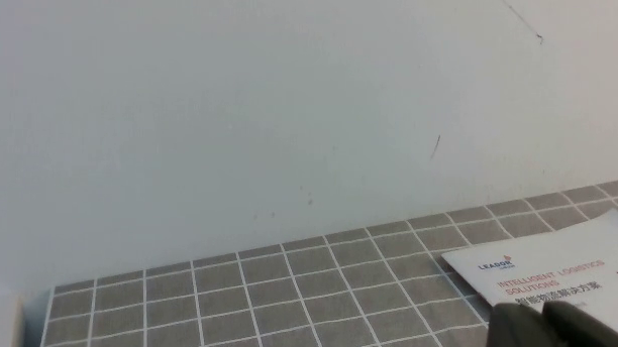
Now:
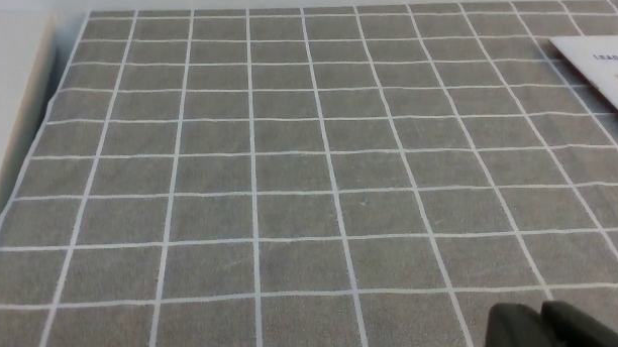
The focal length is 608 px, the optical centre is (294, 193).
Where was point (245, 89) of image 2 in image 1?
[198, 345]
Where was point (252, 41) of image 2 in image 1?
[199, 294]
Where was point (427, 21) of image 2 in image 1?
[342, 250]
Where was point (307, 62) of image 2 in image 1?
[248, 307]
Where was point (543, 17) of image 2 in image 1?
[435, 231]
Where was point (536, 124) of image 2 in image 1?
[442, 341]
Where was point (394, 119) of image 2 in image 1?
out of view
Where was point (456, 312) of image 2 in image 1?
out of view
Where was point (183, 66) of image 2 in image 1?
[142, 331]
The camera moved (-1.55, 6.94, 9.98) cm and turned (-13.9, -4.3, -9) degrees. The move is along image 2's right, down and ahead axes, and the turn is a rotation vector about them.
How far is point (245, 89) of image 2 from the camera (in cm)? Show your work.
Match in image 1: (198, 345)
Lens distortion: small
With the camera's turn undone = (198, 345) rotated by (13.9, 4.3, 9) degrees = (236, 182)
Shift in y = 182 - 89 = 93 px
Pixels from centre = 182 - 193 = -11 px
Depth = (focal length * move down - pixels from centre * move ahead) / shift = (608 * 6.94 - (-11) * 9.98) / 93 = (4219.52 - (-109.78)) / 93 = 4329.3 / 93 = 46.6 cm
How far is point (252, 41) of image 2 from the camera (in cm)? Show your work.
Match in image 1: (199, 294)
Lens distortion: small
With the camera's turn undone = (199, 294) rotated by (13.9, 4.3, 9) degrees = (243, 134)
Shift in y = 134 - 41 = 93 px
Pixels from centre = 134 - 193 = -59 px
Depth = (focal length * move down - pixels from centre * move ahead) / shift = (608 * 6.94 - (-59) * 9.98) / 93 = (4219.52 - (-588.82)) / 93 = 4808.34 / 93 = 51.7 cm
